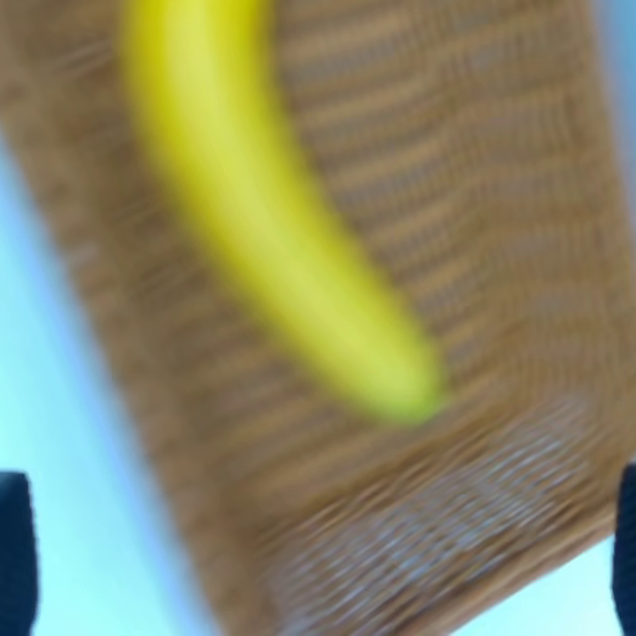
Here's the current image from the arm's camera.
Q: How much space is there between your fingertips and the yellow banana?
A: about 16.6 cm
